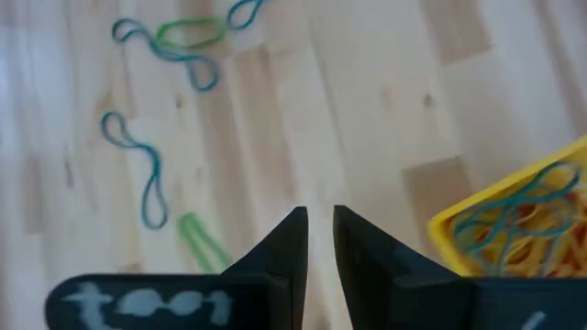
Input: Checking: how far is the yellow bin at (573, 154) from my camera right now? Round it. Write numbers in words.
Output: twenty-one centimetres
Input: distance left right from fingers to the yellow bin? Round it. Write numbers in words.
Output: nineteen centimetres right
